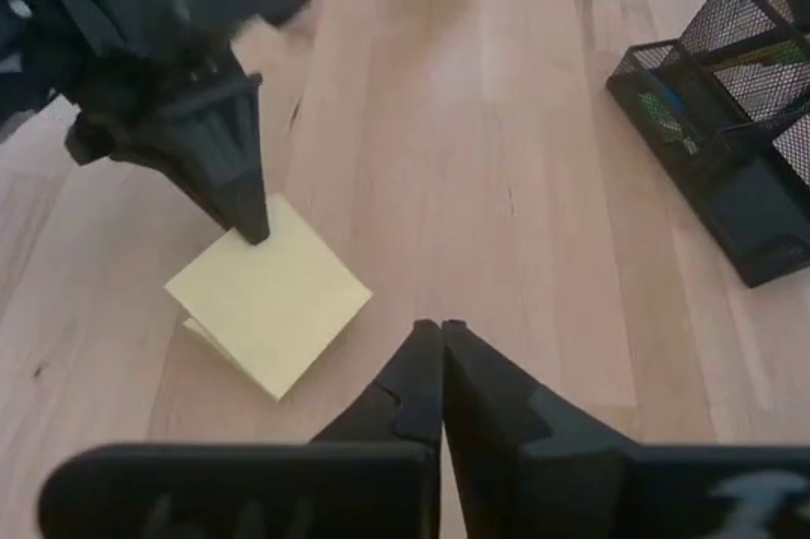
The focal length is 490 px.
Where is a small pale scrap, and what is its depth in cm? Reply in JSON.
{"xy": [269, 295], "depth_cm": 25.4}
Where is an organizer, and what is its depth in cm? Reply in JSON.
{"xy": [774, 174], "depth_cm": 39.7}
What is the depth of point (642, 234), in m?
0.359
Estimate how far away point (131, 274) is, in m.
0.297
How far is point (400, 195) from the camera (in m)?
0.347
